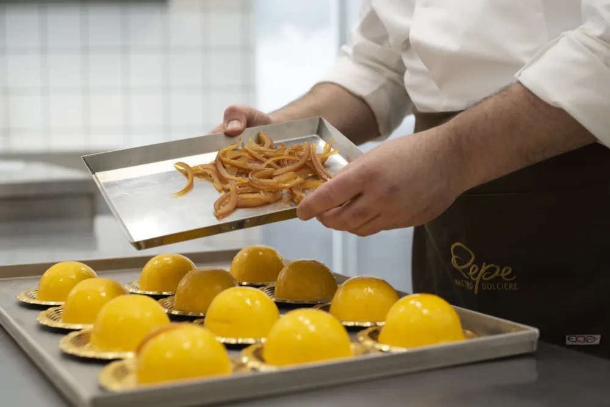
How long is the small stainless steel tray at pixel (193, 210), as best you can tell, in inches? Return JSON. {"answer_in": 11.1}
Can u tell how long the yellow glazed dome dessert at pixel (180, 355) is
In inches, please. Return JSON. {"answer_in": 2.8}
How far off is the small stainless steel tray at pixel (193, 210) from the yellow glazed dome dessert at pixel (180, 355), in inches? Return JSON. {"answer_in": 12.1}
